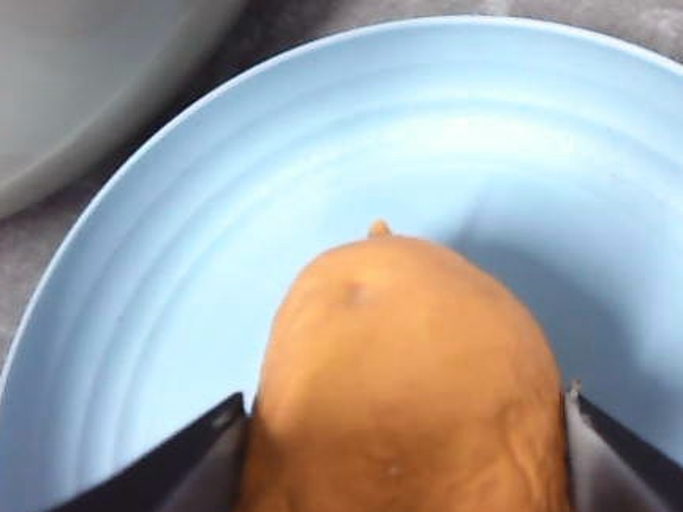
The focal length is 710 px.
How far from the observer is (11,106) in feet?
0.537

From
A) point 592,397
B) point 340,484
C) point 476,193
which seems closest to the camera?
point 340,484

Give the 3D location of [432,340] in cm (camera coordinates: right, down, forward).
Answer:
(1.4, 1.3, 10.7)

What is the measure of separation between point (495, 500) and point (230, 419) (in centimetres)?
4.5

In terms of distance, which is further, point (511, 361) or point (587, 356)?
point (587, 356)

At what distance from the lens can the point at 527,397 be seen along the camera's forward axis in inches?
4.31

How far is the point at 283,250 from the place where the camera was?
7.38 inches

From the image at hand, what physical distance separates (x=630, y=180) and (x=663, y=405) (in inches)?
1.98

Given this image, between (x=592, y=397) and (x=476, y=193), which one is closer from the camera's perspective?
(x=592, y=397)

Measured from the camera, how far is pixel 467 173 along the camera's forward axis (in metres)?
0.174

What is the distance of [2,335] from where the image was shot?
219 mm

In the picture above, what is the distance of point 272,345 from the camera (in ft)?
0.395

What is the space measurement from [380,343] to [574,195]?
79mm

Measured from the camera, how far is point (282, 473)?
4.15 inches

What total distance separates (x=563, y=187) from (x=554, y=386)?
61mm

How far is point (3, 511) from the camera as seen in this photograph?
0.176 metres

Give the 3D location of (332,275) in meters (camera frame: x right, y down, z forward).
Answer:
(-0.001, 0.003, 0.120)

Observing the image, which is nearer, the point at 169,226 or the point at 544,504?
the point at 544,504

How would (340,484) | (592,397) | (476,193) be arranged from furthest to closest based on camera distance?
(476,193) > (592,397) > (340,484)

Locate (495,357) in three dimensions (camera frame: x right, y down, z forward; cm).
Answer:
(2.4, 1.6, 10.9)

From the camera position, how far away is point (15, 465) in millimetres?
180

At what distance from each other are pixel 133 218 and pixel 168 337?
3.2 cm

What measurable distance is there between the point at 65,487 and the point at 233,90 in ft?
0.352
